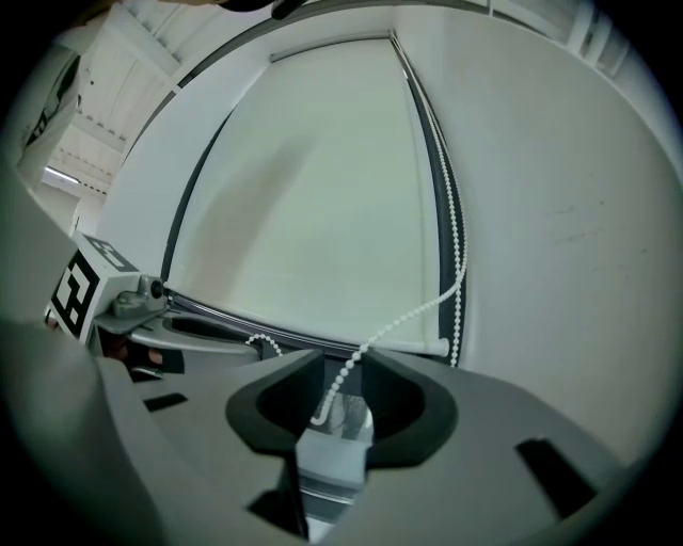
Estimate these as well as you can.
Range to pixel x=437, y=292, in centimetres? 20.9 centimetres.
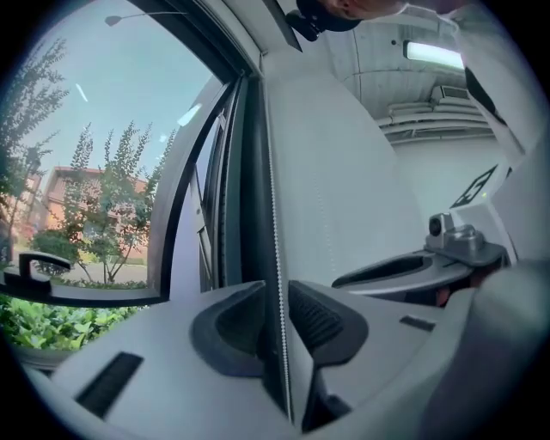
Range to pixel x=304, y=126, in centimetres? 24.6 centimetres.
